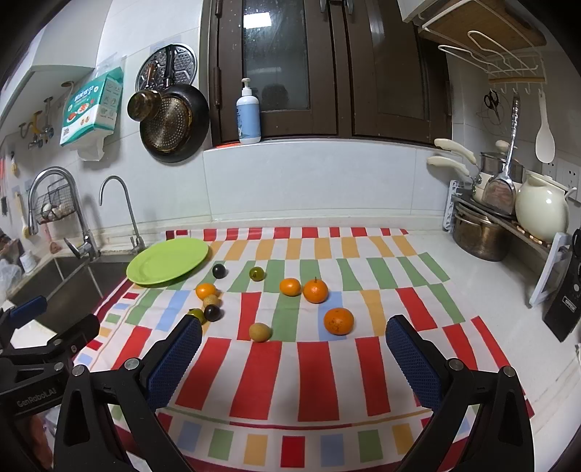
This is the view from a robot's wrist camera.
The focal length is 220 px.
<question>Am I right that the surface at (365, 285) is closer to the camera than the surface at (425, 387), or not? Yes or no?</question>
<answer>no</answer>
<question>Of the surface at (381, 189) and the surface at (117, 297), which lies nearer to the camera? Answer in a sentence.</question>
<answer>When the surface at (381, 189) and the surface at (117, 297) are compared by distance to the camera, the closer is the surface at (117, 297).</answer>
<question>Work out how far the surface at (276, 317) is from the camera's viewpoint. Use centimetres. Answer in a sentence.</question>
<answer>The z-distance from the camera to the surface at (276, 317) is 33.2 centimetres.</answer>
